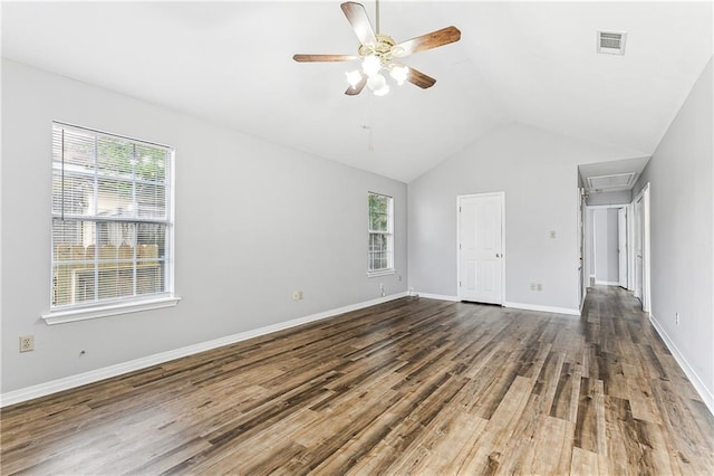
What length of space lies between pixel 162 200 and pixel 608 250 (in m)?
10.8

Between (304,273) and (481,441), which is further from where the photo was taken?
(304,273)

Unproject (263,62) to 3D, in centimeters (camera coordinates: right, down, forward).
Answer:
(-88, -166, 321)

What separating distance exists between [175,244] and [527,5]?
3786 mm

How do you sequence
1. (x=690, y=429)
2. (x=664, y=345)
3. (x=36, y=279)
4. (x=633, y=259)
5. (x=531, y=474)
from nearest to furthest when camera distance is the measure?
(x=531, y=474)
(x=690, y=429)
(x=36, y=279)
(x=664, y=345)
(x=633, y=259)

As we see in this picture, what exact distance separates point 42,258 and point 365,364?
2.83 metres

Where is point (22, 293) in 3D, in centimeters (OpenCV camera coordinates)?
(-253, 42, 258)

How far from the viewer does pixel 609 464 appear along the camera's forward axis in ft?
5.93

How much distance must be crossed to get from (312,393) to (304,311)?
234 centimetres

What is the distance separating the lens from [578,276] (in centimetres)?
554

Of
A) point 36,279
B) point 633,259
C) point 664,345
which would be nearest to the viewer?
point 36,279

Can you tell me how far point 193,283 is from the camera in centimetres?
364

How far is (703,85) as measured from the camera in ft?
8.68

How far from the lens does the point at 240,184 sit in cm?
410

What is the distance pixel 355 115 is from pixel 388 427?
3.70 meters

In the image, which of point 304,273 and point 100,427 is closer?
point 100,427

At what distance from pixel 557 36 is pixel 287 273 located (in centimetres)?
388

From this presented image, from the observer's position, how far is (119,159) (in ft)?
10.4

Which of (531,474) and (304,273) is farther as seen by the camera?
(304,273)

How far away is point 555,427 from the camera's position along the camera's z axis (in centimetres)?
218

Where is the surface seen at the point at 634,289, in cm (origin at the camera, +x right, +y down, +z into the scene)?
(615, 115, 756)

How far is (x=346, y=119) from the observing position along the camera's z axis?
179 inches

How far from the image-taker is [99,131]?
300 centimetres
